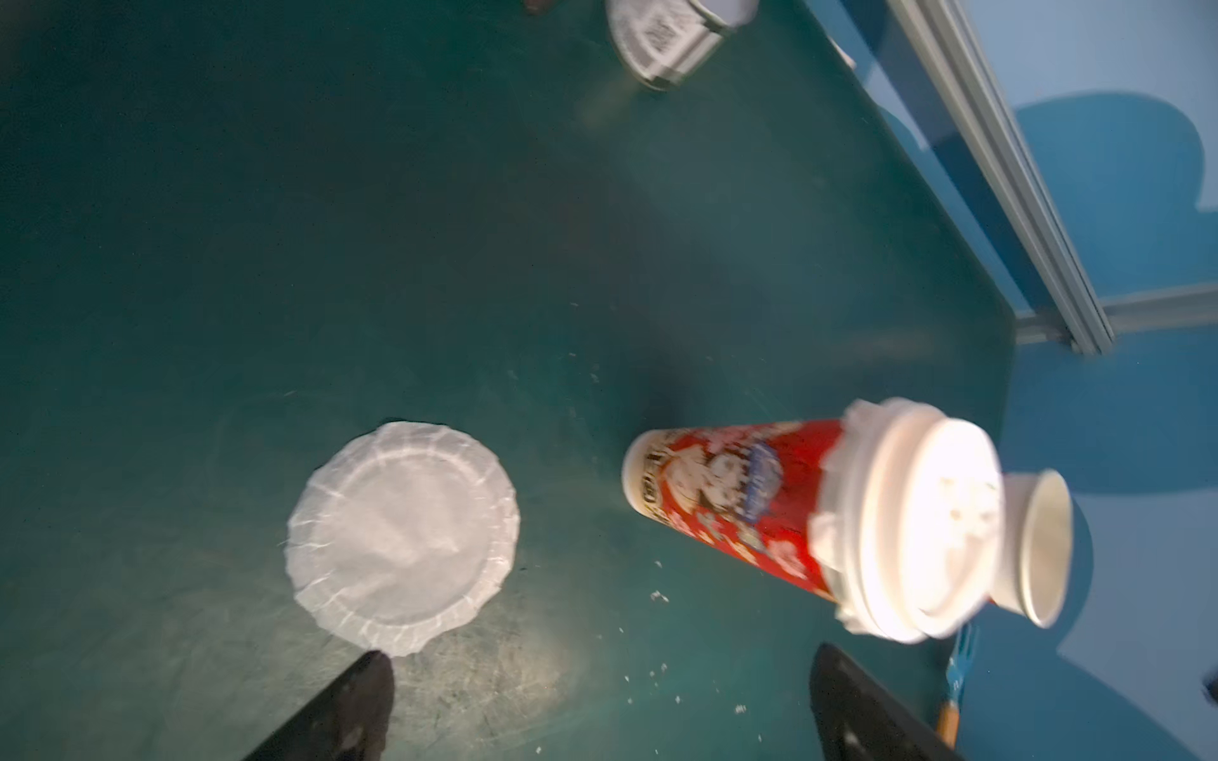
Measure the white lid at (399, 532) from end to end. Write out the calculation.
Actual span ≈ 11.1 cm
Edge pixels: (334, 456), (472, 617)
Apparent span = √((472 - 334)² + (617 - 456)²) = 212 px
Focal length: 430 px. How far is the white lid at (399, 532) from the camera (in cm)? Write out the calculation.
Depth = focal length × actual span / apparent span = 430 × 11.1 / 212 = 22.5 cm
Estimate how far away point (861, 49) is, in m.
0.416
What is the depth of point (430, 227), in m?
0.230
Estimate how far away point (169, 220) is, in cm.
17.9
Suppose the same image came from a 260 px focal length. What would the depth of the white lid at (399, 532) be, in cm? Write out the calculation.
Depth = focal length × actual span / apparent span = 260 × 11.1 / 212 = 13.6 cm
